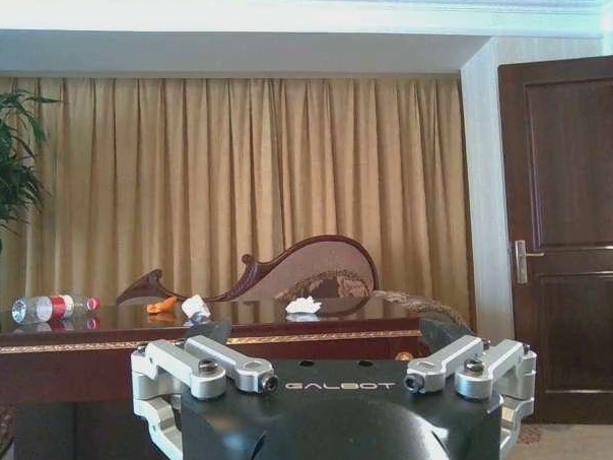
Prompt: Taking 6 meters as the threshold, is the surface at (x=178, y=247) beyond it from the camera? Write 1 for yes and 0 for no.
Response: 0

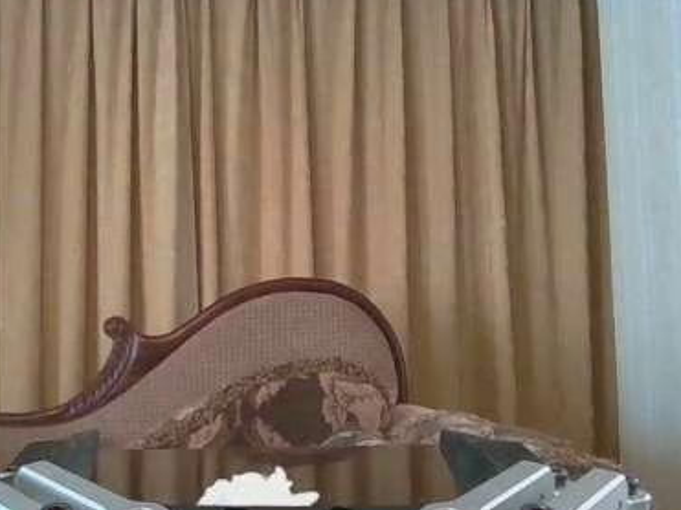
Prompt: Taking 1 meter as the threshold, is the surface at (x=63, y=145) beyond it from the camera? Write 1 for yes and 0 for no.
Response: 1

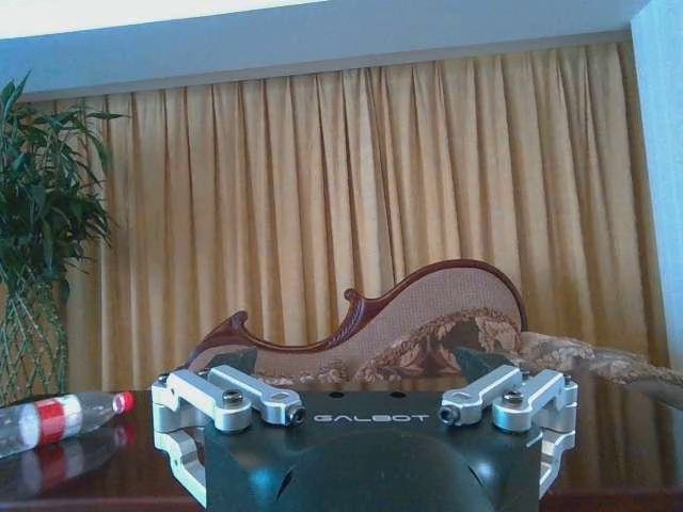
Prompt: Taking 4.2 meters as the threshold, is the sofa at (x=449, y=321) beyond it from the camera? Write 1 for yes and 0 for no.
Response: 0

